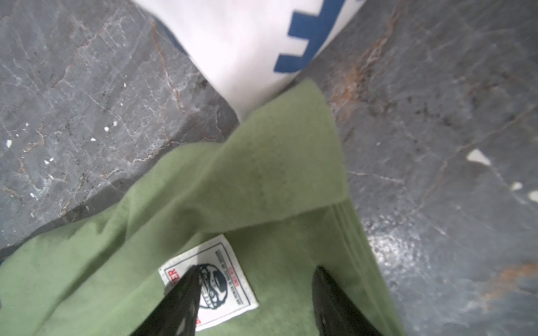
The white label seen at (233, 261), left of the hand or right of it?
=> Left
